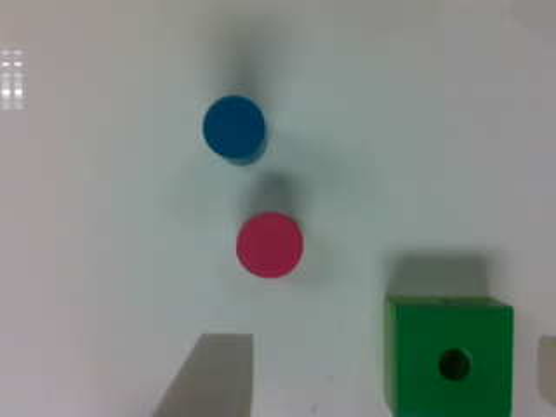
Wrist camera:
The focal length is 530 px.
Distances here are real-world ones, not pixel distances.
how far away is the spot at (124, 379) from the spot at (391, 75)
22.8 cm
I want to know how far the spot at (503, 277) is from the camera.
30.3 cm
Please report the distance between the lens and the spot at (377, 178).
30.1 cm
Along the viewing direction, how far away is the spot at (13, 51)?
29.9 cm
For this image, is the spot at (391, 75) less than 70 cm away from the camera? Write 1 for yes and 0 for no.
1
